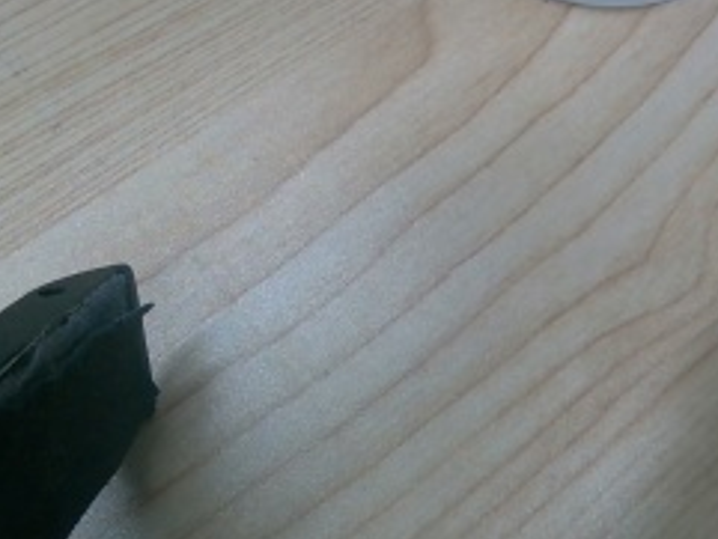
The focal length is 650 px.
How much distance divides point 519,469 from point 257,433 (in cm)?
3.8

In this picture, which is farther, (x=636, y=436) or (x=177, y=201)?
(x=177, y=201)

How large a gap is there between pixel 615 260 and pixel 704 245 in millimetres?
15

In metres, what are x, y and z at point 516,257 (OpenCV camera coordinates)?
(0.026, -0.002, 0.103)

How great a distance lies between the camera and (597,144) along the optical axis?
4.37 inches

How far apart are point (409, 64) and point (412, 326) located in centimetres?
5.2

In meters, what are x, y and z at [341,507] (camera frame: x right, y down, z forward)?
(-0.002, 0.033, 0.089)

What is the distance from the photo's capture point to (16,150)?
11.9 cm

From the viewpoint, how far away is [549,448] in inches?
3.54

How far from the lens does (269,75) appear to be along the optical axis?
122 millimetres

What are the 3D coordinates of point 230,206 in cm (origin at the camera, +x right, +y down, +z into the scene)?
(-2.1, -1.0, 11.1)

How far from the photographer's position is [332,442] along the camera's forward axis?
0.09 m

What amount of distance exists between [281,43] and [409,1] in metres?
0.03

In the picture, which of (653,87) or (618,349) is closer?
(618,349)

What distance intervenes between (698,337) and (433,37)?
72 millimetres

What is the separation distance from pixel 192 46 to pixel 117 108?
1.8 centimetres

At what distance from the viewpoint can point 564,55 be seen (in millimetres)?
120

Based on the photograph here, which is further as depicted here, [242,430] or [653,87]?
[653,87]

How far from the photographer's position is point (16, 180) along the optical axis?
11.6 cm

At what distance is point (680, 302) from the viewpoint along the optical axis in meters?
0.10

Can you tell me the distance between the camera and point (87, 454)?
74 mm
